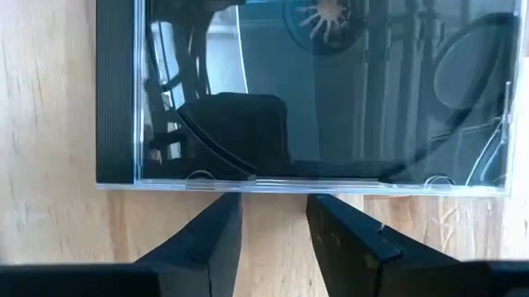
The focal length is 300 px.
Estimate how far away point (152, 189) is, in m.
0.091
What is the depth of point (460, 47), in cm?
9.2
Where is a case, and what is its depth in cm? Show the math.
Location: (286, 86)
Edge pixels: (97, 88), (516, 88)
Span in pixels = 516 - 97 = 419 px
Real span ~ 13.0 cm
Distance = focal length * real span / span in pixels = 300 * 13.0 / 419 = 9.3 cm
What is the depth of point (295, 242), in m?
0.097
